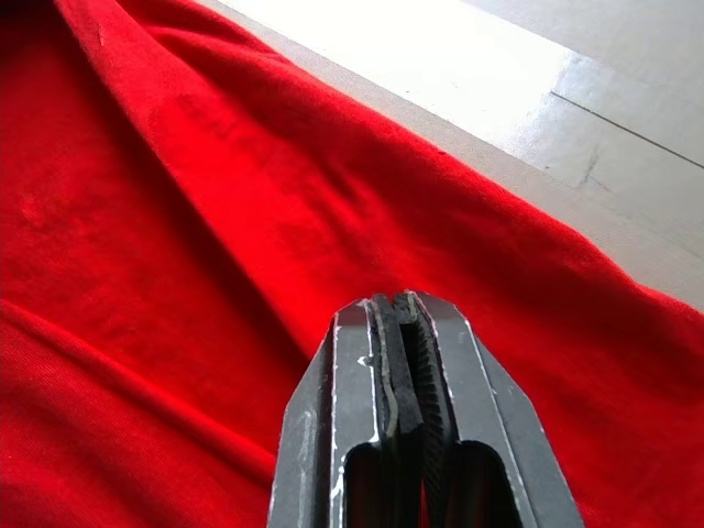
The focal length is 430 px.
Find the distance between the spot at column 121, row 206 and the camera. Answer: 136 mm.
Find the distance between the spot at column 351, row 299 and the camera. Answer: 115 mm.
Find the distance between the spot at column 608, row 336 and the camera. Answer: 104 mm.
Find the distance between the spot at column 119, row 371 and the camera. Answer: 115 mm.
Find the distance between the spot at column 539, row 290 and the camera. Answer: 109 mm.
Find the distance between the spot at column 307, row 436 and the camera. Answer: 61 mm.
